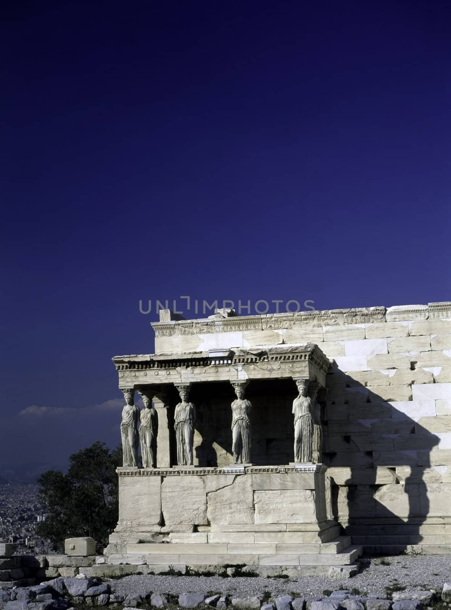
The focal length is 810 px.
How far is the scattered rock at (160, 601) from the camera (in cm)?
1234.4
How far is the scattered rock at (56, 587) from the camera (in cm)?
1358.6
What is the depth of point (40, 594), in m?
13.01
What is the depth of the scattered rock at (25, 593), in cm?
1287.5
